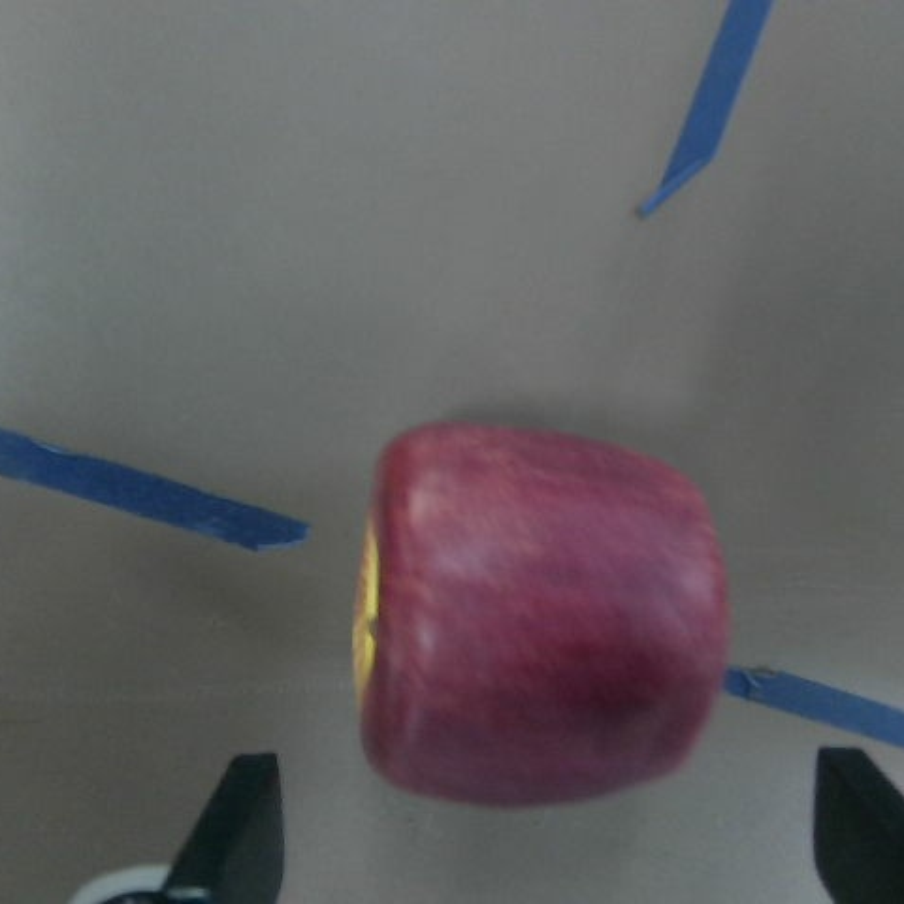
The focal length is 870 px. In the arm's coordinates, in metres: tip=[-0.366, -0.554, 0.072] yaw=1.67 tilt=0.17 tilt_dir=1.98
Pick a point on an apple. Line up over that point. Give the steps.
Apple: pixel (541, 629)
Where the gripper would land: (535, 756)
Gap right in the image ≈ -0.001 m
Gap up in the image ≈ 0.025 m
Image right, in the arm's axes = (cos(yaw), sin(yaw)) = (cos(1.67), sin(1.67)) = (-0.099, 0.995)
Image up, in the arm's axes = (-sin(yaw), cos(yaw)) = (-0.995, -0.099)
Move = gap right × image right + gap up × image up = -0.001 × (-0.099, 0.995) + 0.025 × (-0.995, -0.099) = (-0.025, -0.003) m
Target = tip + move = (-0.366, -0.554) + (-0.025, -0.003) = (-0.391, -0.557) m
Length of the move = √((-0.025)² + (-0.003)²) = 0.025 m
Lined up before moving (within 0.02 m)? 0.025 ≥ 0.02, so no
